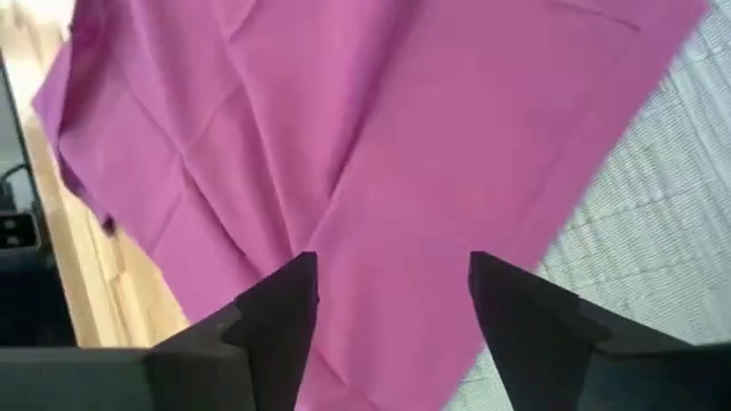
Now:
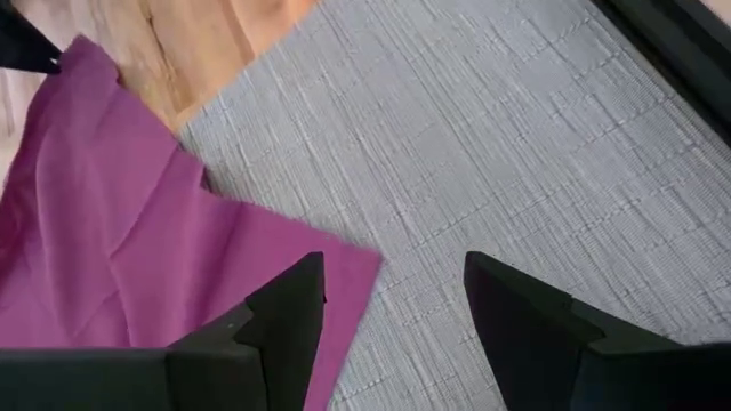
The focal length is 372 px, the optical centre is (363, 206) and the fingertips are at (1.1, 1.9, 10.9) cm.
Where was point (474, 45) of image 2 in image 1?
out of view
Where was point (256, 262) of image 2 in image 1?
[451, 35]
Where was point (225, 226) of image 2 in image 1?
out of view
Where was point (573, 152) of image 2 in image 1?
out of view
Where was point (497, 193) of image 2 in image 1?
out of view
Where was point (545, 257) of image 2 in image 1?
out of view
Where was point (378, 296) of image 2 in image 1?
[682, 72]
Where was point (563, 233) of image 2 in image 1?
out of view
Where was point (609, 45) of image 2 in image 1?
out of view
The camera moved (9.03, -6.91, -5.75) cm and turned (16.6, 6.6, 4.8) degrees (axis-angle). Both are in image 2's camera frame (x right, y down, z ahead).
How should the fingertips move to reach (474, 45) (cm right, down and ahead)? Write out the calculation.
Same point in image 1: out of view, so can't triangulate
Estimated depth ≈ 21.2 cm
Right of the camera = (x - centre x) · depth / focal length = (474 - 363) · 21.2 / 372 = 6.3 cm
Down from the camera = (y - centre y) · depth / focal length = (45 - 206) · 21.2 / 372 = -9.2 cm
Offset = (right, down, depth) - fingertips = (6.3, -9.2, 21.2) - (1.1, 1.9, 10.9) = (5.2, -11.1, 10.3) cm
Would the fingertips close on that exact spot? no
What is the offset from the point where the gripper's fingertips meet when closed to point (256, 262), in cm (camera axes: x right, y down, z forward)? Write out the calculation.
Same point in image 1: (451, 35)
Lens distortion: small
Corrected for the turn = (451, 35) rotated by (-16.6, -6.6, -4.8) degrees = (392, 151)
Disparity in x = 392 - 256 = 136 px
Pixels from centre = 392 - 363 = 29 px
Depth = (focal length · move right - pixels from centre · move ahead) / disparity = (372 · 9.03 - 29 · (-5.75)) / 136 = (3359.16 - (-166.75)) / 136 = 3525.91 / 136 = 25.9 cm
Right of the camera = (x - centre x) · depth / focal length = (256 - 363) · 25.9 / 372 = -7.4 cm
Down from the camera = (y - centre y) · depth / focal length = (262 - 206) · 25.9 / 372 = 3.9 cm
Offset = (right, down, depth) - fingertips = (-7.4, 3.9, 25.9) - (1.1, 1.9, 10.9) = (-8.5, 2.0, 15.0) cm
Would the fingertips close on that exact spot? no
